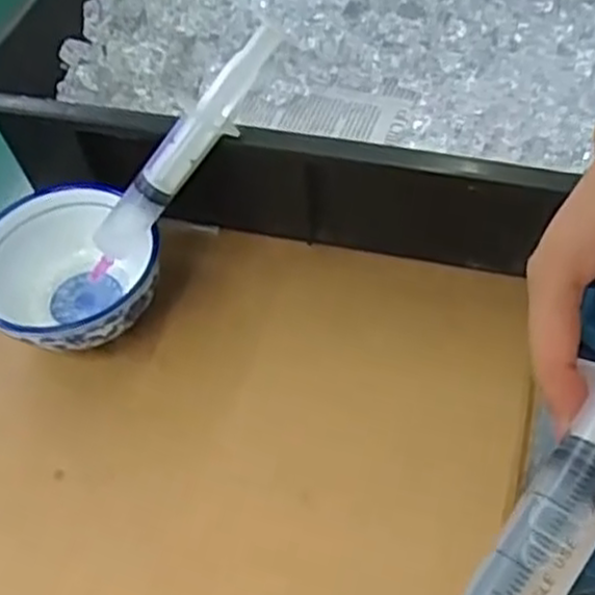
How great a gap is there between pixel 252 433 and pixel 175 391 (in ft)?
0.16

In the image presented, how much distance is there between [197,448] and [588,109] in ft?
0.98

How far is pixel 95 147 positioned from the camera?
0.46 m

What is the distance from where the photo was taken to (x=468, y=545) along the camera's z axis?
0.36 m

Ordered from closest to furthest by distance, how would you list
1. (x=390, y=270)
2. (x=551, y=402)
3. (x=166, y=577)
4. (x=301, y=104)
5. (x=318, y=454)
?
1. (x=551, y=402)
2. (x=166, y=577)
3. (x=318, y=454)
4. (x=390, y=270)
5. (x=301, y=104)

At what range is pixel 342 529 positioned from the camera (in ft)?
1.24

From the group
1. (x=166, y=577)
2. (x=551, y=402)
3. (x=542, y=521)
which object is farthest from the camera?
(x=166, y=577)

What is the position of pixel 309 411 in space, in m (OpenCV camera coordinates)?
(0.007, 0.061, 0.424)

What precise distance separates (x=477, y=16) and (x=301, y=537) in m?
0.38

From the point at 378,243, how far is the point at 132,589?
23.0 centimetres

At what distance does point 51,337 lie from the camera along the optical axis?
1.333 ft

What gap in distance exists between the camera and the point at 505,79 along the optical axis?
1.693ft

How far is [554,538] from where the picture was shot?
189 mm

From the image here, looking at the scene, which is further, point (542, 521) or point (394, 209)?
point (394, 209)

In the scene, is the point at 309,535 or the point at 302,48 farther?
the point at 302,48

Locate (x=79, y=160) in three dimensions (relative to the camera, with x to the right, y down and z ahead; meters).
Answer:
(-0.126, -0.079, 0.470)

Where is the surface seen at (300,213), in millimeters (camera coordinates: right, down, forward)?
(2, -48, 460)

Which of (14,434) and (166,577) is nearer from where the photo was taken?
(166,577)

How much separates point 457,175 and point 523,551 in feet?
0.78

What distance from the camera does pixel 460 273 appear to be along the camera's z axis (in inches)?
18.47

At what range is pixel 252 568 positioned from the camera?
1.205 feet

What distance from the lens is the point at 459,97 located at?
52.7cm

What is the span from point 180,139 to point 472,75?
231 mm
